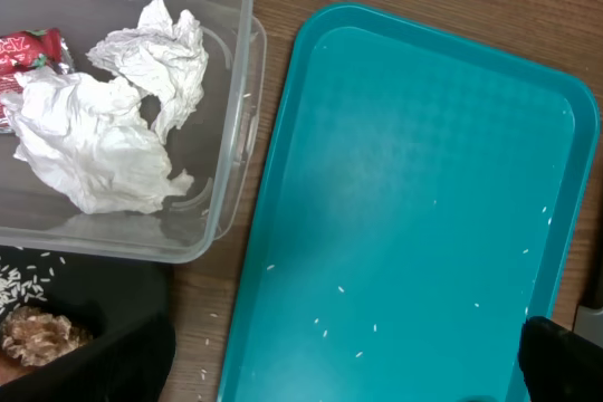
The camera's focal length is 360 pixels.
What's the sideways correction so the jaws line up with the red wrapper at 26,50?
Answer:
left: 22 centimetres
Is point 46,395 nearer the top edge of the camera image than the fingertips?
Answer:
no
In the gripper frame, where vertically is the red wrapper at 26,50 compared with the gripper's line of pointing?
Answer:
up: 6 centimetres
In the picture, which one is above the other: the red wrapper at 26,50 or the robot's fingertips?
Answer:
the red wrapper at 26,50
